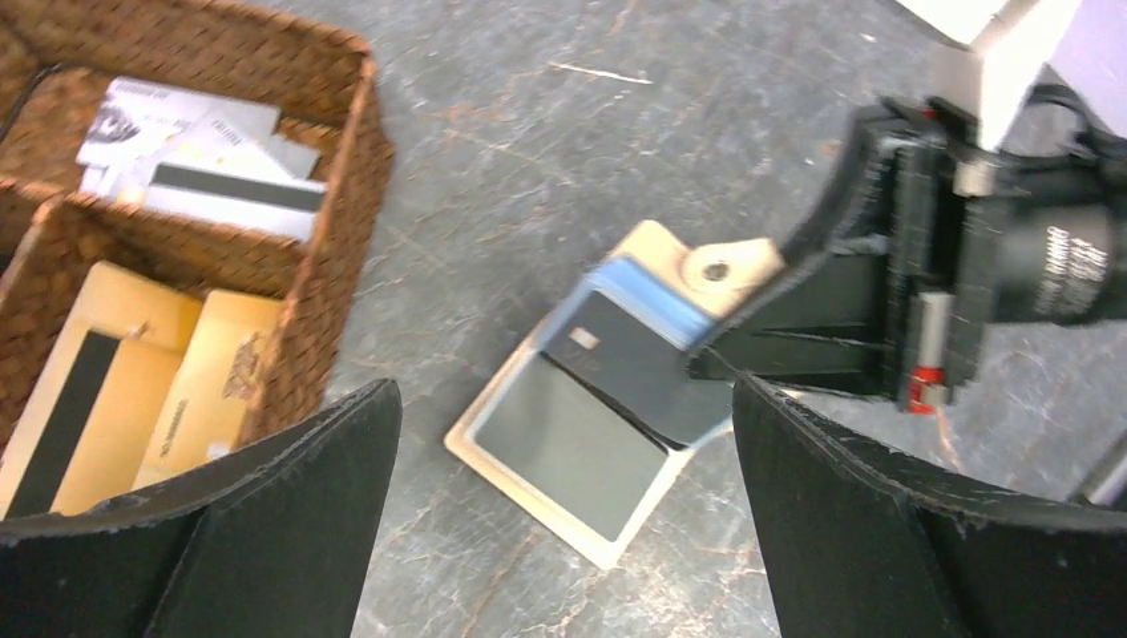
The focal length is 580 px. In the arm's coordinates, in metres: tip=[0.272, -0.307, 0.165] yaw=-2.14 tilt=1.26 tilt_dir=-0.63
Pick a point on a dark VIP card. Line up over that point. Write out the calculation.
Dark VIP card: pixel (615, 355)
Where the gripper would land: (511, 464)
Error right in the image ≈ 0.040 m
Error up in the image ≈ 0.043 m
Image right, in the arm's axes = (cos(yaw), sin(yaw)) = (cos(-2.14), sin(-2.14)) = (-0.539, -0.842)
Image up, in the arm's axes = (-sin(yaw), cos(yaw)) = (0.842, -0.539)
Move = error right × image right + error up × image up = 0.040 × (-0.539, -0.842) + 0.043 × (0.842, -0.539) = (0.015, -0.057) m
Goal = tip + move = (0.272, -0.307) + (0.015, -0.057) = (0.287, -0.364) m
Distance to move = √(0.015² + (-0.057)²) = 0.059 m
Lined up before moving (within 0.02 m)? 0.059 ≥ 0.02, so no
